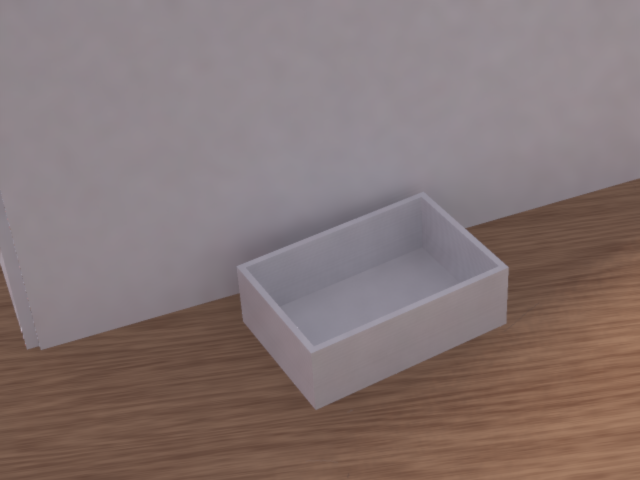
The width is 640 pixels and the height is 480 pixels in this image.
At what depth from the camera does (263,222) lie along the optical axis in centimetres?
70.1

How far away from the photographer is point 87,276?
2.231 ft

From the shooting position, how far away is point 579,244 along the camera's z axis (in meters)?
0.74

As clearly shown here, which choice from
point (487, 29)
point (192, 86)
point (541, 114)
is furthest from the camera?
point (541, 114)

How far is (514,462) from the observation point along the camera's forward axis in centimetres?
61.8

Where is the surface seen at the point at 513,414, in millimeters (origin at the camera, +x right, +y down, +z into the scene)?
(93, 84, 642)

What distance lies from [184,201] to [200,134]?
3.9cm

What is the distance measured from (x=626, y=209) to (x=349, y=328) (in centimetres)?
18.6

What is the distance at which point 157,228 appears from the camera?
679 mm

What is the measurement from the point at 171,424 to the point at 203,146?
13.7cm

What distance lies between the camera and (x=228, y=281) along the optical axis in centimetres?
71.6

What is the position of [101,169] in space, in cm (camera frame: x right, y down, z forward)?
(-10.6, -3.4, 64.6)

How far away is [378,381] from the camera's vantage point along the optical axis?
66.4 cm

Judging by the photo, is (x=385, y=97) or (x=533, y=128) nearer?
(x=385, y=97)

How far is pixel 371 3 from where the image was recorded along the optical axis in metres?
0.65

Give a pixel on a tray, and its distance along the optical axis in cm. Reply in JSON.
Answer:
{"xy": [368, 288], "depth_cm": 71.6}

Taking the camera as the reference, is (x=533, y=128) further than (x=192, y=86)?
Yes

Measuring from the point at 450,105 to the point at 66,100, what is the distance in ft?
0.67
